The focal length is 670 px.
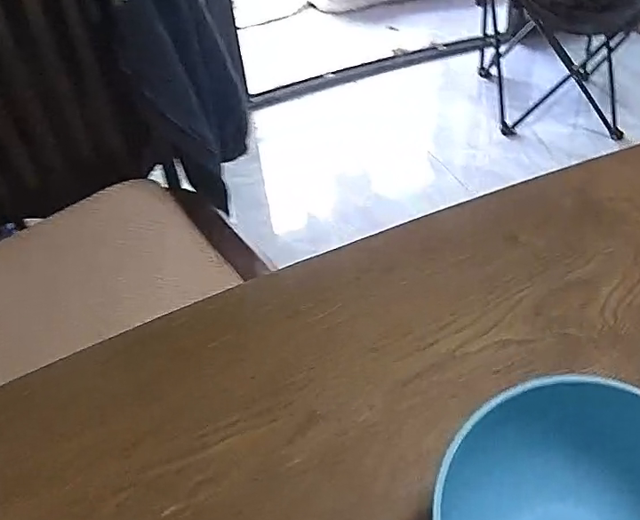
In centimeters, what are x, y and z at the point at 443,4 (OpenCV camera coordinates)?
(49.1, -103.9, 251.4)

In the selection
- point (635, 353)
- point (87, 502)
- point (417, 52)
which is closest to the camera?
point (87, 502)

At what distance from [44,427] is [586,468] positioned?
0.335 m

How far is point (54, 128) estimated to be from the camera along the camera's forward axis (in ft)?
3.114

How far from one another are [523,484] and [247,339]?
0.667 feet

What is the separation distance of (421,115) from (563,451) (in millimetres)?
1716

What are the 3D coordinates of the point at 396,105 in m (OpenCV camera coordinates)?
(0.234, -0.478, 1.997)

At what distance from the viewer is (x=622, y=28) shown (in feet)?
5.274

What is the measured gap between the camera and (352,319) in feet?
1.456

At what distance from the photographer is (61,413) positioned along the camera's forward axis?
1.336 ft

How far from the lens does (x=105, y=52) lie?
3.039 feet

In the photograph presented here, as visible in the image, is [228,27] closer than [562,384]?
No

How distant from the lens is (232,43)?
187.0cm

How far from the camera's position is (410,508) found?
1.130 feet

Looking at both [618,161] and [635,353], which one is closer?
[635,353]

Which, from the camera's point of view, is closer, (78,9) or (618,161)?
(618,161)

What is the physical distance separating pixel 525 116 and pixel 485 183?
31.3 cm

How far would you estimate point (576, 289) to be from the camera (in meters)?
0.449

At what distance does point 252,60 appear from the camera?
89.61 inches

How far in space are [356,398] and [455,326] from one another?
86 mm

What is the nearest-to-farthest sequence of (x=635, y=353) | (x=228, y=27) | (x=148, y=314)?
(x=635, y=353), (x=148, y=314), (x=228, y=27)

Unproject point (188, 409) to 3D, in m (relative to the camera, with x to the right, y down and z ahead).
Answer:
(-0.083, 0.092, 0.403)

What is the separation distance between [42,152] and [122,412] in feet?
2.251
